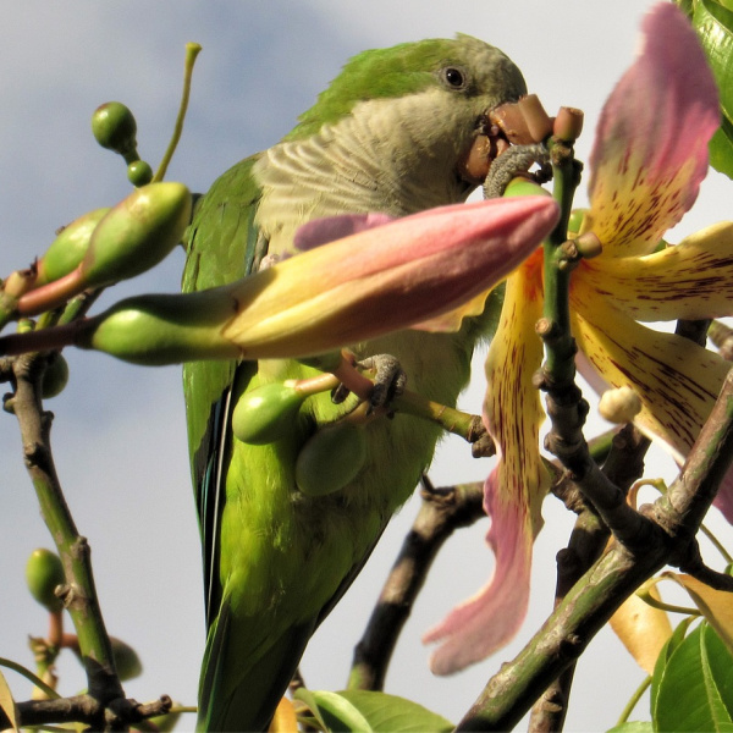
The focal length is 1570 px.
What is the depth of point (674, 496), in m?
0.40
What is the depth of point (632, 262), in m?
0.40
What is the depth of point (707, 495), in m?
0.40
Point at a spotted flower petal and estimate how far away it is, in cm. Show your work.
Position in the image: (505, 480)
Endpoints: (483, 656), (534, 257)
Apparent span = sqrt((534 - 483)^2 + (656 - 257)^2) = 402 px
Actual span ≈ 10.0 cm
Depth = focal length * actual span / apparent span = 1570 * 10.0 / 402 = 39.1 cm
